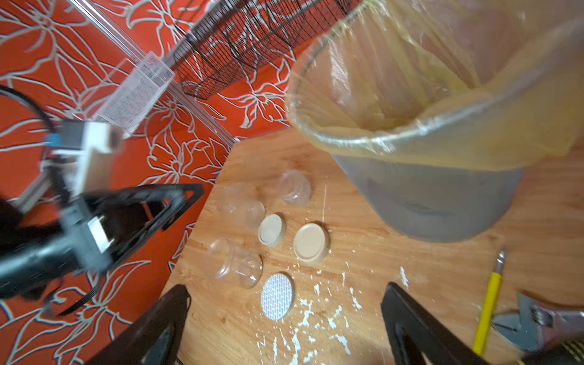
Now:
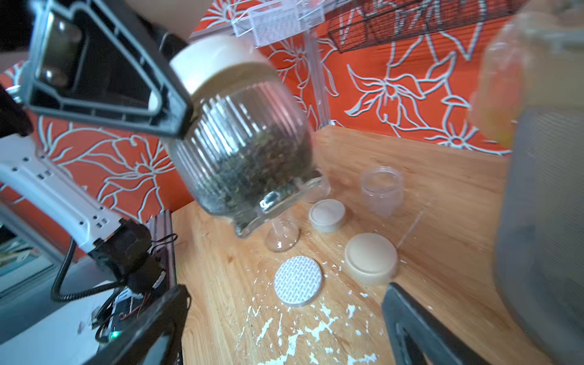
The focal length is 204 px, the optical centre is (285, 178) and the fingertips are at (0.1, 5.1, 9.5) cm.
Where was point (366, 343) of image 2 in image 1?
[333, 302]
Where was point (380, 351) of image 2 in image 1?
[342, 300]
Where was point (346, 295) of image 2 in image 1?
[310, 280]
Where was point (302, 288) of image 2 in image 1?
[283, 300]
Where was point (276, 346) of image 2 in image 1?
[288, 352]
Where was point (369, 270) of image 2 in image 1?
[314, 253]
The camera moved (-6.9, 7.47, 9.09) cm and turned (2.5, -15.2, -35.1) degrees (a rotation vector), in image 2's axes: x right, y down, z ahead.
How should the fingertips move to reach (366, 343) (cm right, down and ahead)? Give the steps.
Match in image 1: (333, 302)
Lens distortion: small, but non-square pixels can throw off triangulation
Estimated depth: about 26.2 cm
Right of the camera: about 10.3 cm
Down from the camera: about 19.8 cm
Offset = (right, down, depth) - fingertips = (10.3, 19.8, 26.2) - (0.1, 5.1, 9.5) = (10.2, 14.7, 16.7) cm
Between the fingers? no
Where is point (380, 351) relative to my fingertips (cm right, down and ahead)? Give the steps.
Match in image 1: (342, 300)
Lens distortion: small, but non-square pixels can throw off triangulation
Estimated depth: about 25.1 cm
Right of the camera: about 11.7 cm
Down from the camera: about 19.9 cm
Offset = (right, down, depth) - fingertips = (11.7, 19.9, 25.1) - (0.1, 5.1, 9.5) = (11.6, 14.8, 15.6) cm
Between the fingers? no
